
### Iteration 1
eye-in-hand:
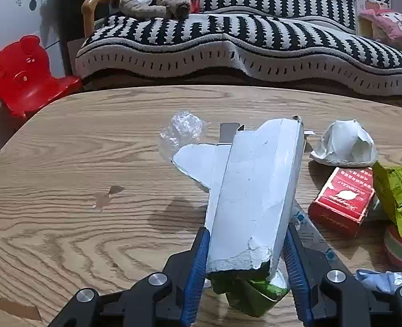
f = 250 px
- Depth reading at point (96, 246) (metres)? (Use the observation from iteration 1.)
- 0.225 m

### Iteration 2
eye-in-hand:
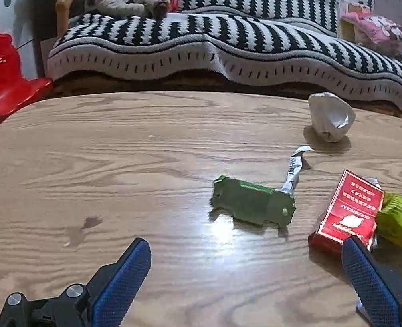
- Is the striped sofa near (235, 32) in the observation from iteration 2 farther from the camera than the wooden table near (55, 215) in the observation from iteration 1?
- Yes
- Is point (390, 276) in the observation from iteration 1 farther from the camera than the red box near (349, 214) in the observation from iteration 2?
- No
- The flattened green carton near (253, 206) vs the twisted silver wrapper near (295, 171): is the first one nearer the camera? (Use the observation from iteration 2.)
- Yes
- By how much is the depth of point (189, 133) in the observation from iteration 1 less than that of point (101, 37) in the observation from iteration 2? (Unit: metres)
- 0.522 m
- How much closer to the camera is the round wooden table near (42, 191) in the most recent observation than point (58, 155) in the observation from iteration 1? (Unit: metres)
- 0.088 m
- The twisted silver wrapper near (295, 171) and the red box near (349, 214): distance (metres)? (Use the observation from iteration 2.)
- 0.087 m
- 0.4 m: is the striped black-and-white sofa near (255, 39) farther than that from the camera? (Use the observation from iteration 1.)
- Yes
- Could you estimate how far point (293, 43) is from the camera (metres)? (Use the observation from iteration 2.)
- 0.782 m
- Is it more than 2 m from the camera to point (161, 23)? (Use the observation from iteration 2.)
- No
